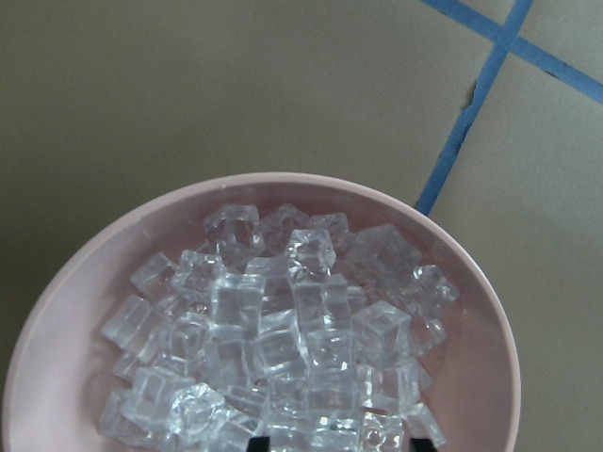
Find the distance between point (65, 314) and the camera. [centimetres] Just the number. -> 16.9
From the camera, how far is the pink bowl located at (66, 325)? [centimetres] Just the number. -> 17.7
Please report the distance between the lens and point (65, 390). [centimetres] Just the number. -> 19.1
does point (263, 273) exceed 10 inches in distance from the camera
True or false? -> False.
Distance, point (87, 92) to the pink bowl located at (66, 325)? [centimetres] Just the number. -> 12.6
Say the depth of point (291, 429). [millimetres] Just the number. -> 202
